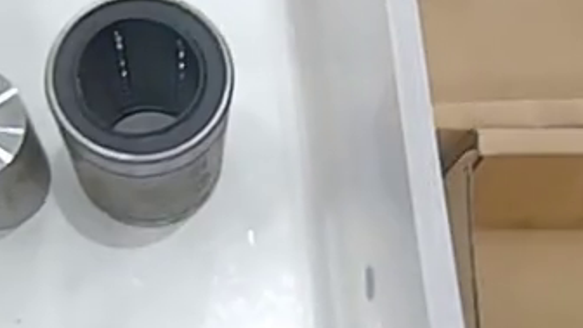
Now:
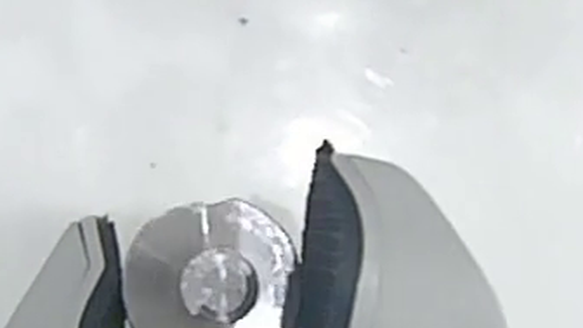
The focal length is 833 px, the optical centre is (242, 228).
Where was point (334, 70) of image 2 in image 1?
out of view
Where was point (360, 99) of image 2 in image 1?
out of view
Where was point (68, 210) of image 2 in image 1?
out of view
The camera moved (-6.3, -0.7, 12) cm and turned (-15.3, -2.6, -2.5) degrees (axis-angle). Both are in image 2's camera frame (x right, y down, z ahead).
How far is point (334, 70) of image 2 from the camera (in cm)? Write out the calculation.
In image 1: out of view, so can't triangulate
Depth by eye ≈ 16.2 cm
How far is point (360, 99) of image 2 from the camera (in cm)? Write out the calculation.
In image 1: out of view, so can't triangulate
Depth by eye ≈ 16.2 cm
